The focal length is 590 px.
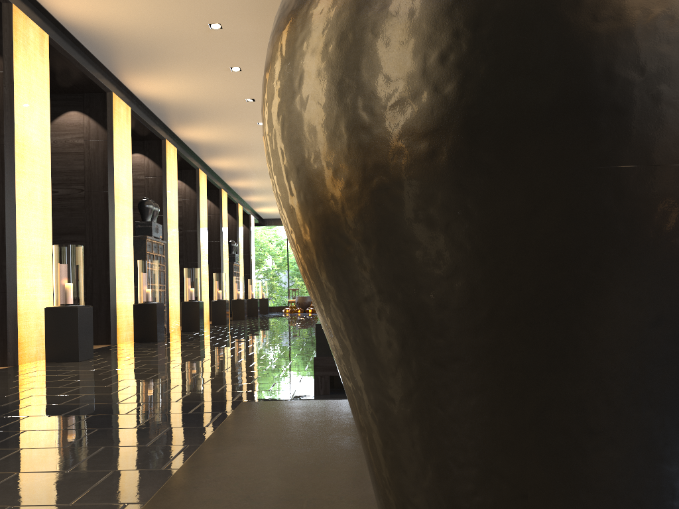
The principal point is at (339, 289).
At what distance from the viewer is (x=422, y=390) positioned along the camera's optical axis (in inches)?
10.3

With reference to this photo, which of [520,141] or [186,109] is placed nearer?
[520,141]

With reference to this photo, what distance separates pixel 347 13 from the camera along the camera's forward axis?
0.78 feet

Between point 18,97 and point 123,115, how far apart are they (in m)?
3.42

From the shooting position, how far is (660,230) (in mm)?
210

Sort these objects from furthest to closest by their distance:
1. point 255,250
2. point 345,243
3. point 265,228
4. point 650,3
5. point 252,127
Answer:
1. point 265,228
2. point 255,250
3. point 252,127
4. point 345,243
5. point 650,3

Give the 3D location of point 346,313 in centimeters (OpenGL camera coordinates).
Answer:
(0, -1, -28)

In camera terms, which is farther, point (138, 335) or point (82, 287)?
point (138, 335)

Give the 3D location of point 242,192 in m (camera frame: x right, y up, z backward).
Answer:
(-3.39, 3.38, -20.50)

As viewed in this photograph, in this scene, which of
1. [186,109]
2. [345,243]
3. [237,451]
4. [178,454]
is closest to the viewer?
[345,243]

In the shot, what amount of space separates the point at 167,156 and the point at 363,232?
13.3 meters

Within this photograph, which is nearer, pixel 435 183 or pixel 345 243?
pixel 435 183

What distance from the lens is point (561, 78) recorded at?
200mm

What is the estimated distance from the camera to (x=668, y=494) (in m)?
0.25

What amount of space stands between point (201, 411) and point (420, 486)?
11.9ft

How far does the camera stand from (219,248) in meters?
18.4

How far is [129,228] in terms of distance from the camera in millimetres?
10353

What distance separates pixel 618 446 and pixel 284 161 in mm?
195

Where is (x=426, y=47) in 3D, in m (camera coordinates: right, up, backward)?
(0.03, 0.09, -0.22)

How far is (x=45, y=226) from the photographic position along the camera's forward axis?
7405 mm

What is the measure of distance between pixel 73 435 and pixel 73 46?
7047 mm

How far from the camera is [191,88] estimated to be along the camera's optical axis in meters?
10.2

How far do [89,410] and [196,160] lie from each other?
1237 centimetres
